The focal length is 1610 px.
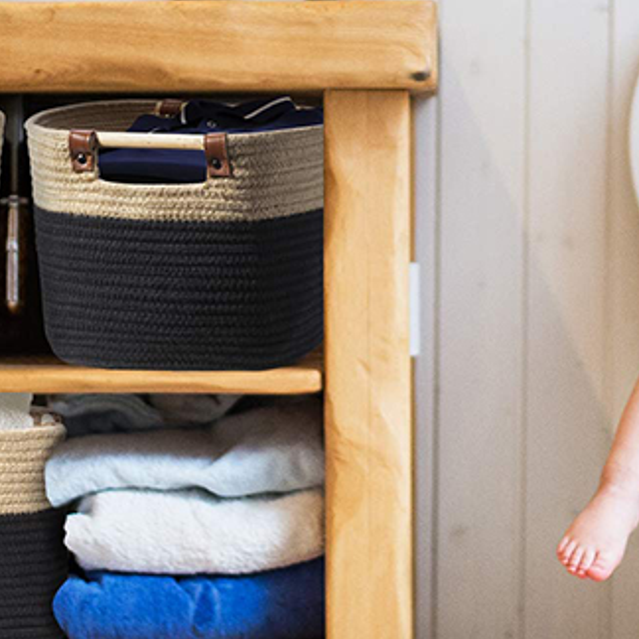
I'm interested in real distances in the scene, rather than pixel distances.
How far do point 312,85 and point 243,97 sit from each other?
1.37ft

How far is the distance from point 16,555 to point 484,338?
24.4 inches

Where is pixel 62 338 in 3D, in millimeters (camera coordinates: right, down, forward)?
(-245, 17, 1548)

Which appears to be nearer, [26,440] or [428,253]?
[26,440]

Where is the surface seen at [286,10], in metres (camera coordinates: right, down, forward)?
(-0.03, -0.28, 1.44)

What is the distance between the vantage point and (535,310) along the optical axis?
1.89 metres

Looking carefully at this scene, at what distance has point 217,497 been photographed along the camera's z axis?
1.58 meters

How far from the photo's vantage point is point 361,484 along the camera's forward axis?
1.53 m

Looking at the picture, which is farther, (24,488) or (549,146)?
(549,146)

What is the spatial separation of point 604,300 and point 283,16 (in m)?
0.63

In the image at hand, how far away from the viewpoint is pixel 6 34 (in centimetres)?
147

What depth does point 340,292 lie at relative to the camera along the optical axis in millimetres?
1508

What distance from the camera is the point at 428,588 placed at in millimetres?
1936

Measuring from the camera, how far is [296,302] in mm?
1554

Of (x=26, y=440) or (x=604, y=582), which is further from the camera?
(x=604, y=582)

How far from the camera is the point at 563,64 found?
1.86m

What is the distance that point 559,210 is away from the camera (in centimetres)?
188

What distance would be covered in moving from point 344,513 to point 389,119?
37cm

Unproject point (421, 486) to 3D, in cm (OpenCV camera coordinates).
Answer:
(12, 20, 193)

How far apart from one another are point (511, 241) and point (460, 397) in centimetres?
20

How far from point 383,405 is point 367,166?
0.23 m
